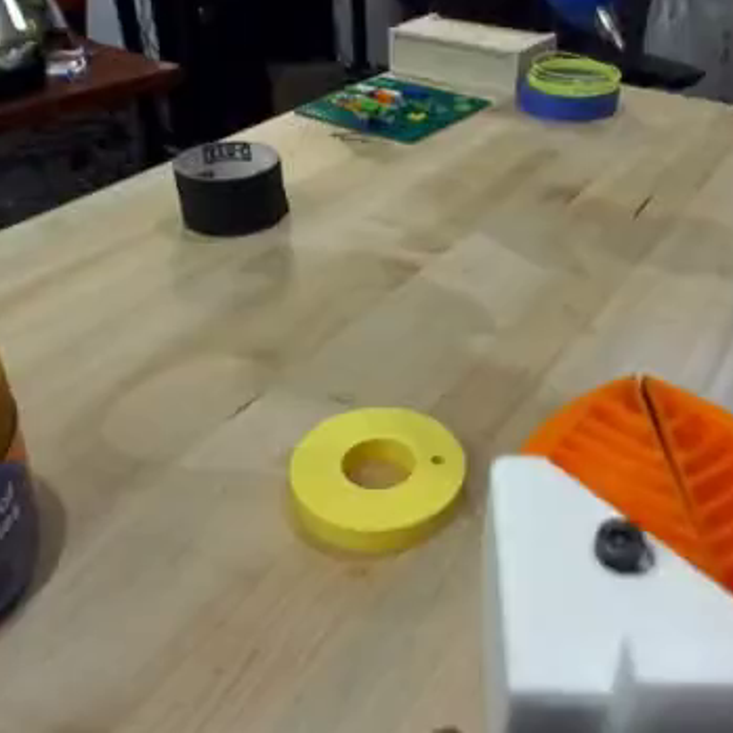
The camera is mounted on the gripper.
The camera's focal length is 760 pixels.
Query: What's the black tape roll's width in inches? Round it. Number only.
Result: 3
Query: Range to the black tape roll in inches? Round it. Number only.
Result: 23
